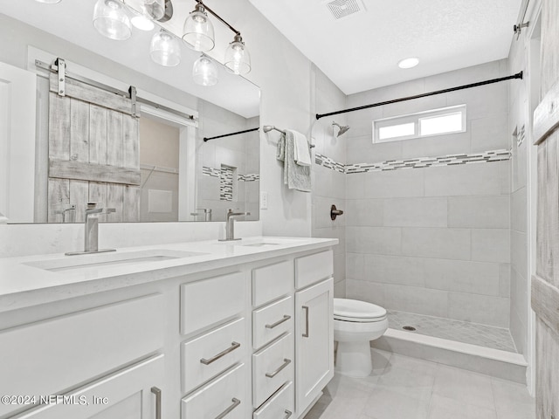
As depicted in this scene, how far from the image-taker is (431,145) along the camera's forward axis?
9.69ft

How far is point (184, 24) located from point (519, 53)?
2.27 m

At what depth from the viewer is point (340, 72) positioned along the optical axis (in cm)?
296

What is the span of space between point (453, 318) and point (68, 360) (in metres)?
3.07

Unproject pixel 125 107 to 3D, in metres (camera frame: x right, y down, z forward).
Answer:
(-0.66, -0.44, 1.31)

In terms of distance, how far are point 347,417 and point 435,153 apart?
2395mm

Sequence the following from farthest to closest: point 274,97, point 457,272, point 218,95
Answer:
1. point 457,272
2. point 274,97
3. point 218,95

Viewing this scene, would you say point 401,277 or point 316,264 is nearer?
point 316,264

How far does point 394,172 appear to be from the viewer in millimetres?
3133

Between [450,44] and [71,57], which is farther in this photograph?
[450,44]

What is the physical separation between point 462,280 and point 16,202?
125 inches

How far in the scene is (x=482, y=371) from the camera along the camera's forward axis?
2.05 metres

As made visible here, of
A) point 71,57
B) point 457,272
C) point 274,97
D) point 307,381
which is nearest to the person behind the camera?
point 71,57

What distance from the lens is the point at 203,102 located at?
5.59 feet

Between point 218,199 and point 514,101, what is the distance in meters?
2.39

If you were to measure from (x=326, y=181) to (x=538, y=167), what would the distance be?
2100 millimetres

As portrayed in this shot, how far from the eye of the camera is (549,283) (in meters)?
0.75

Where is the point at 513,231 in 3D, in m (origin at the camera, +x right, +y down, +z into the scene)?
(1.91, 0.18, 2.49)

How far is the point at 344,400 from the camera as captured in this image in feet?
5.88

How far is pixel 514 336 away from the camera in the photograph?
7.65 feet

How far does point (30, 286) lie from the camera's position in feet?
1.86

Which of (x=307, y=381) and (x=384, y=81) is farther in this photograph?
(x=384, y=81)

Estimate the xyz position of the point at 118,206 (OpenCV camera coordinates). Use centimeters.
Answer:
(-67, -1, 126)
